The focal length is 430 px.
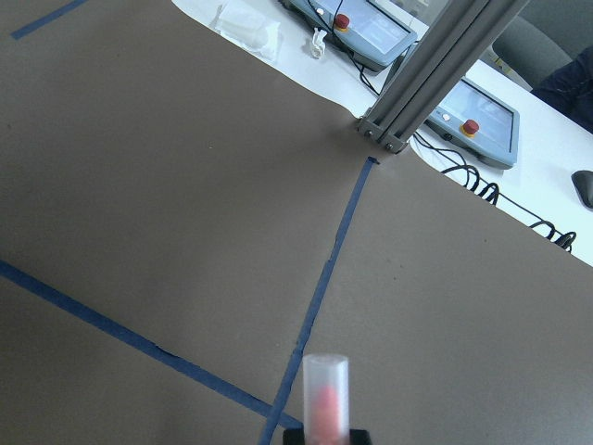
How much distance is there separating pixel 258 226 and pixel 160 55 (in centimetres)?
25.1

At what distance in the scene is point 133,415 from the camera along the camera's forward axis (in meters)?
0.302

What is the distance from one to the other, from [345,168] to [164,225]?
241mm

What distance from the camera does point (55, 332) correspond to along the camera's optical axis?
311 mm

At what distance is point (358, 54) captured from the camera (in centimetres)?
86.7

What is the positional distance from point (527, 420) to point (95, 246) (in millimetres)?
450

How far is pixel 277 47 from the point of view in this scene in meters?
0.803

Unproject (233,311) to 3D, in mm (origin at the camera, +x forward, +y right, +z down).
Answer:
(374, -56, 75)

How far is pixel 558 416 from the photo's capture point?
45.8 centimetres

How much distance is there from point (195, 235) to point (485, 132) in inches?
27.95

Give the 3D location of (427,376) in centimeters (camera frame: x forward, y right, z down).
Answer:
(41.9, 12.7, 14.8)

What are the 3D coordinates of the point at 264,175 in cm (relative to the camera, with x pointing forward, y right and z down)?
(47.6, -3.6, -5.5)

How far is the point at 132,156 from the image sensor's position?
0.420 meters

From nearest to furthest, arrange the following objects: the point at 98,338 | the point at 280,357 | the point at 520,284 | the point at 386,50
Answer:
the point at 98,338, the point at 280,357, the point at 520,284, the point at 386,50

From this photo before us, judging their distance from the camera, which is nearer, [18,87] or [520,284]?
[18,87]

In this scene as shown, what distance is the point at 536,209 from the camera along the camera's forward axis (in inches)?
34.01

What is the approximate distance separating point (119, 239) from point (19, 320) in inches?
3.75

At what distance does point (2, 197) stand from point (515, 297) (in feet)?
1.819

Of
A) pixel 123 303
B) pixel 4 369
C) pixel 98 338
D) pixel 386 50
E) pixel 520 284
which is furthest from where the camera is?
pixel 386 50

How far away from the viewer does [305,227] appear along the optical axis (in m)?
0.459

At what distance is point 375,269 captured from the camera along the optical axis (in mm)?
467

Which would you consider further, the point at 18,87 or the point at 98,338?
the point at 18,87

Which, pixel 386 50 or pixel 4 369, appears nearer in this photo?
pixel 4 369
